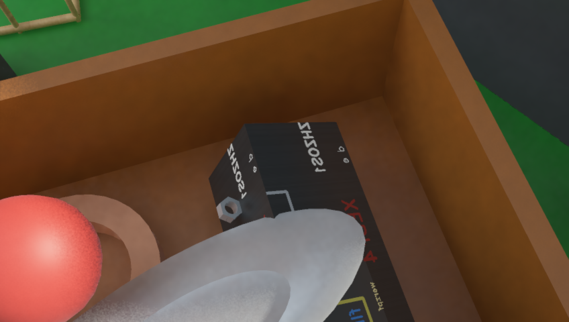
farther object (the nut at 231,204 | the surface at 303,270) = the nut at 231,204
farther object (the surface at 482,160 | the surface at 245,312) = the surface at 482,160
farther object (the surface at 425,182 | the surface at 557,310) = the surface at 425,182
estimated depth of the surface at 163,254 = 41.2cm
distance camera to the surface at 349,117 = 46.2cm
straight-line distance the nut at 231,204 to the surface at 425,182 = 14.4cm
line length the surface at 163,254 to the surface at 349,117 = 17.2cm
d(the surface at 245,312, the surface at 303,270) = 3.1cm
